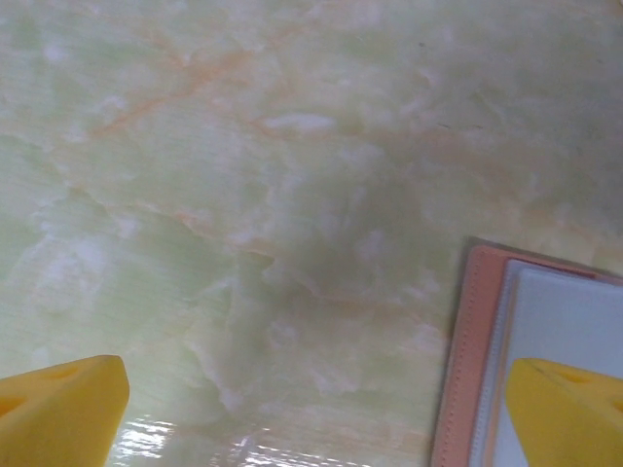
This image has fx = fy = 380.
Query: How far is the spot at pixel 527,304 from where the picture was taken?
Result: 6.6in.
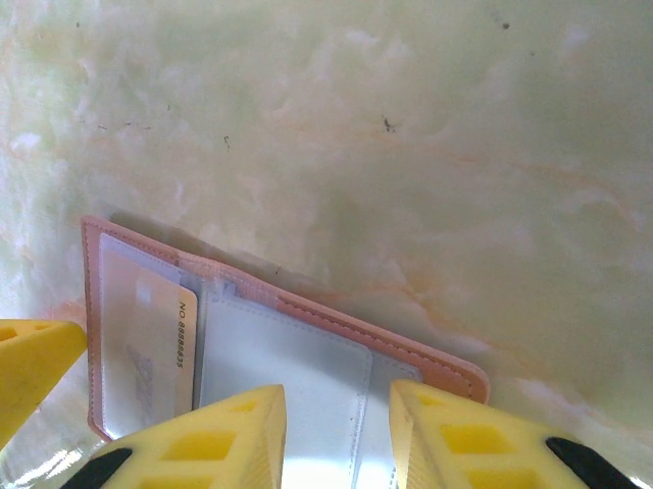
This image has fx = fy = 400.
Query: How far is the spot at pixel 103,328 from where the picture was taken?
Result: 6.6in.
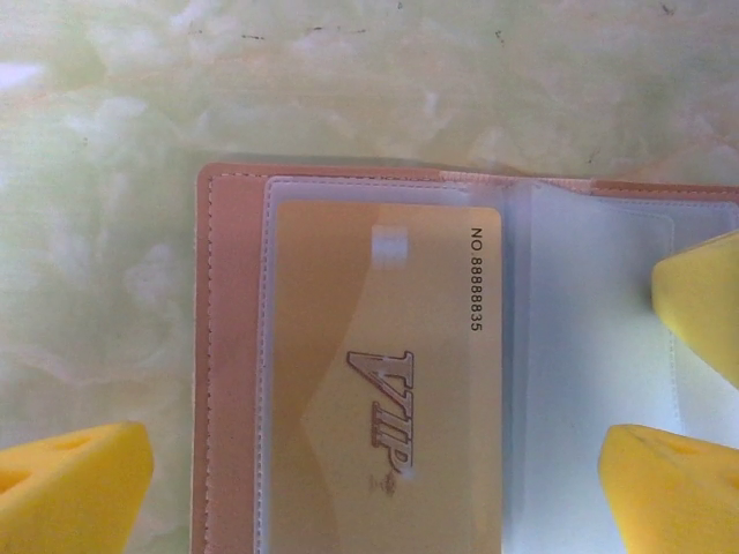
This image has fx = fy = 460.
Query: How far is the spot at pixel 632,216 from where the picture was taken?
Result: 4.8in.
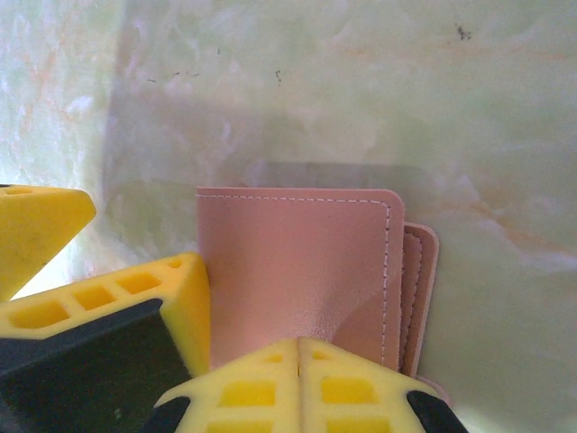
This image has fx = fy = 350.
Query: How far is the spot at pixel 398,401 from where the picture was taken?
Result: 2.4in.
